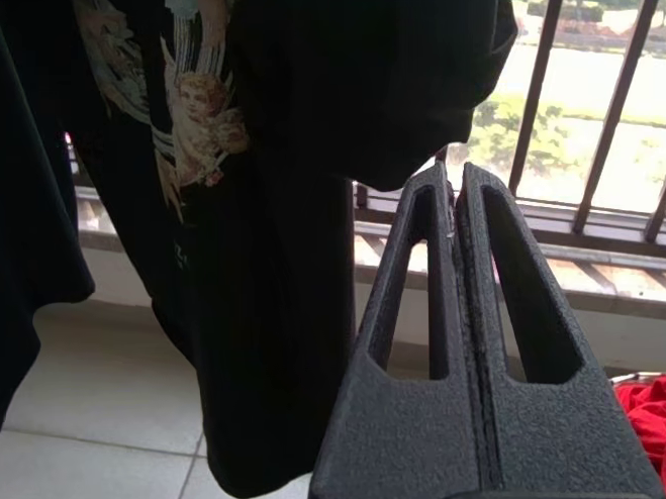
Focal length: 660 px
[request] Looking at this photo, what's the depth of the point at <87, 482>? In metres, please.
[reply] 1.162 m
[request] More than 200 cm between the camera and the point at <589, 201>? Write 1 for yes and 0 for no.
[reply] 0
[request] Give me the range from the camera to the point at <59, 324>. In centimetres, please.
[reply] 136.7 cm
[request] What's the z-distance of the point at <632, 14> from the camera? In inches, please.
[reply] 34.0 in
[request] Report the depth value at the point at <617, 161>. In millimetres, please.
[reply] 1049 mm
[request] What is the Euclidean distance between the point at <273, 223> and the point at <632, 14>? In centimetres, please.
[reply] 71.3 cm
